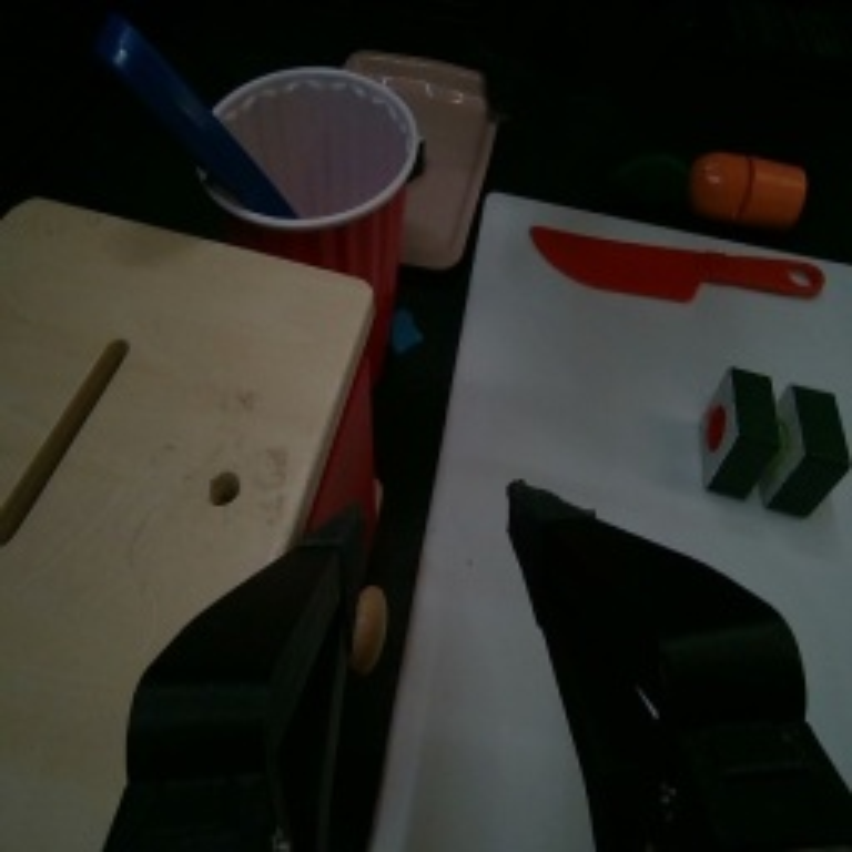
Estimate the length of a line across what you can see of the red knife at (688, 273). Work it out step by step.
Physical size ≈ 17.6 cm
Opposite edges: (544, 255), (821, 291)
Size in the image = √((821 - 544)² + (291 - 255)²) = 279 px
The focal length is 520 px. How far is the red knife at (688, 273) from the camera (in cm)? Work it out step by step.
Depth = focal length × physical size / size in the image = 520 × 17.6 / 279 = 32.8 cm
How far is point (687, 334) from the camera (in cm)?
30.6
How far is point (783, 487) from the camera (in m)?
0.24
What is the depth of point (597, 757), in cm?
10.1
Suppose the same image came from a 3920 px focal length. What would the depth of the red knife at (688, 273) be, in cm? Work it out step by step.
Depth = focal length × physical size / size in the image = 3920 × 17.6 / 279 = 247.3 cm
